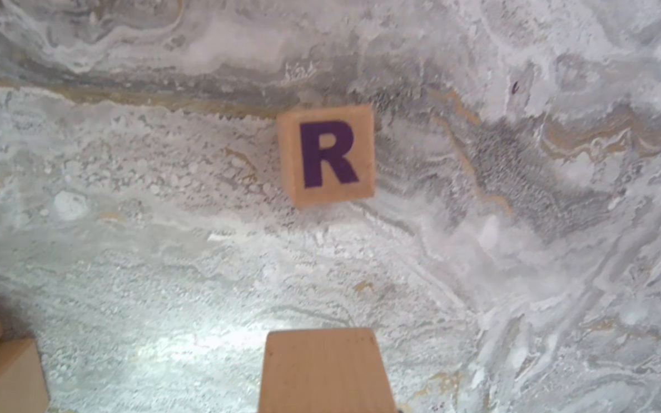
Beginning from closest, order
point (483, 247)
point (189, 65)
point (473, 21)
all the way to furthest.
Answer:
point (189, 65)
point (473, 21)
point (483, 247)

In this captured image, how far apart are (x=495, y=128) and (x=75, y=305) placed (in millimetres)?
187

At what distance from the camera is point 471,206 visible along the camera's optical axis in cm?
17.5

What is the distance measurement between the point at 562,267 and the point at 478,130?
0.284 feet

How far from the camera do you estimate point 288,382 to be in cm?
8.1

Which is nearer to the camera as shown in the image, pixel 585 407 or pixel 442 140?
pixel 442 140

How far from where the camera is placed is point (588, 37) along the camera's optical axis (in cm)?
17.2

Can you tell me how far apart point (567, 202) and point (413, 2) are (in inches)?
4.66

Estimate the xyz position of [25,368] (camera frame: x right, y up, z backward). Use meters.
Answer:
(-0.111, -0.055, -0.133)

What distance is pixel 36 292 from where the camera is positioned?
5.43 inches

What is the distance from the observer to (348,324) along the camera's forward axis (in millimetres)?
172

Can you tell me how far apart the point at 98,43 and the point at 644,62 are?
9.21 inches

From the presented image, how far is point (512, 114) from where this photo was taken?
170 mm

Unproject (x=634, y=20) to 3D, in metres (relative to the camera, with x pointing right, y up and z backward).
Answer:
(0.139, 0.080, -0.175)

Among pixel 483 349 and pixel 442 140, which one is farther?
pixel 483 349

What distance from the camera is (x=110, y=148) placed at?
0.135 m

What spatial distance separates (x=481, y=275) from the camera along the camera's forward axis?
0.604 feet

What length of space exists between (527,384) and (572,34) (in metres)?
0.168

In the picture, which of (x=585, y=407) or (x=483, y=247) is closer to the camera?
(x=483, y=247)

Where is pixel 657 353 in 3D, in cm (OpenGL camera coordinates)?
(19.8, -8.4, -22.6)

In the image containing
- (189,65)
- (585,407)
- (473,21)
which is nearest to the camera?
(189,65)

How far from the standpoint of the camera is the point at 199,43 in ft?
0.443

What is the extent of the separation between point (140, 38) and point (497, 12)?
5.49 inches
